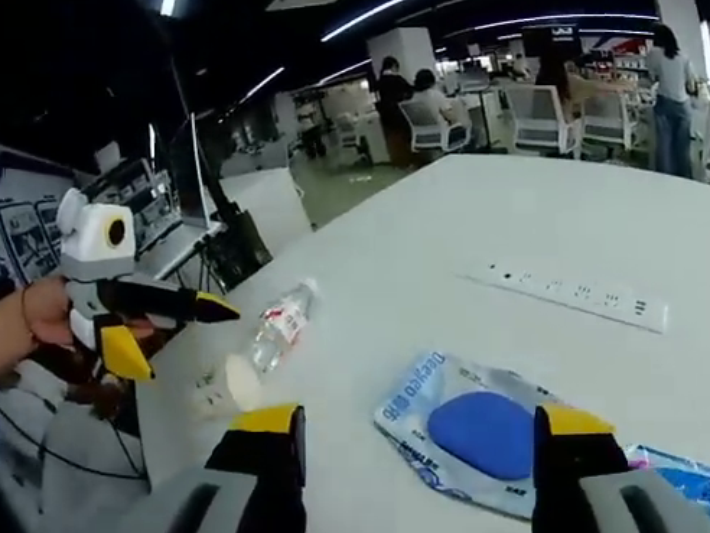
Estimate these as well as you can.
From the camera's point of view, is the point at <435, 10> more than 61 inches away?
yes
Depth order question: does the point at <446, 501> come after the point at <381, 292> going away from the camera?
no
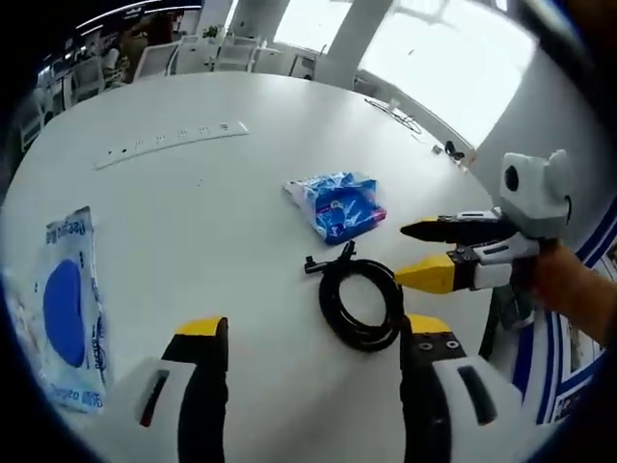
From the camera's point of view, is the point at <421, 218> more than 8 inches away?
yes
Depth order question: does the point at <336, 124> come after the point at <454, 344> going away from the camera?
yes
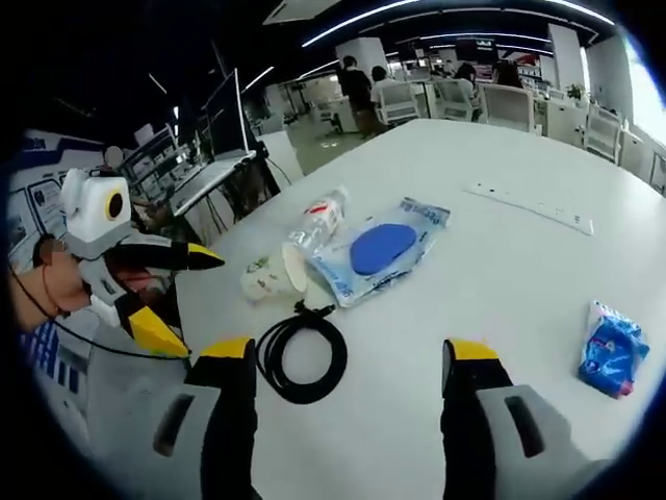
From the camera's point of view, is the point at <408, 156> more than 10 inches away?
yes
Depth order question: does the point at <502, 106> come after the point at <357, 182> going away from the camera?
yes
